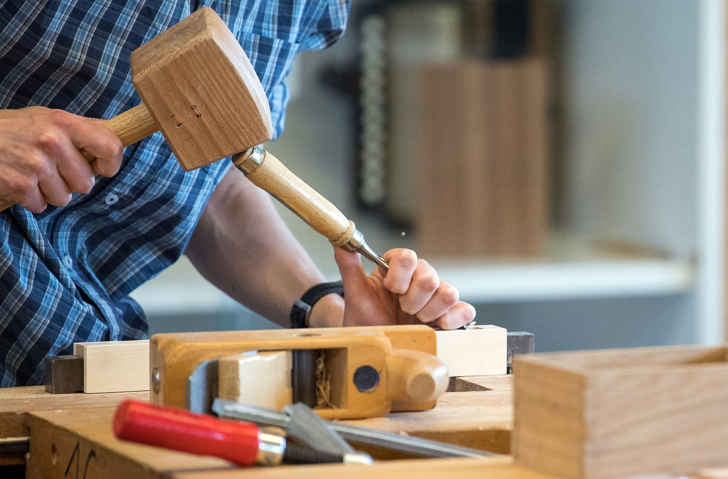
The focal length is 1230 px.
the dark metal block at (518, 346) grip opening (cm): 2.2
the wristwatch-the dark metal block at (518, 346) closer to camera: dark metal block
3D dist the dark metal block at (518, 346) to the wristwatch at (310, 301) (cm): 26.5
